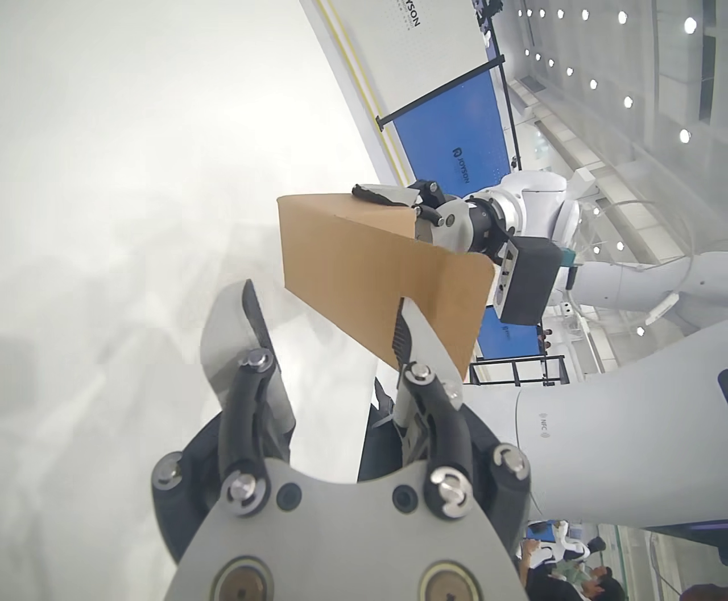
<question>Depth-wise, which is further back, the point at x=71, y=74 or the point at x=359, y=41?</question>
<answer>That would be the point at x=359, y=41.</answer>
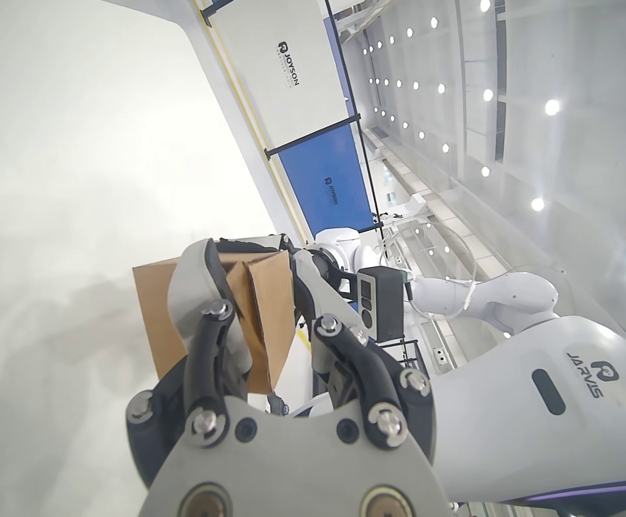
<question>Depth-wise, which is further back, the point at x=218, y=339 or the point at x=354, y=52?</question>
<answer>That would be the point at x=354, y=52.</answer>
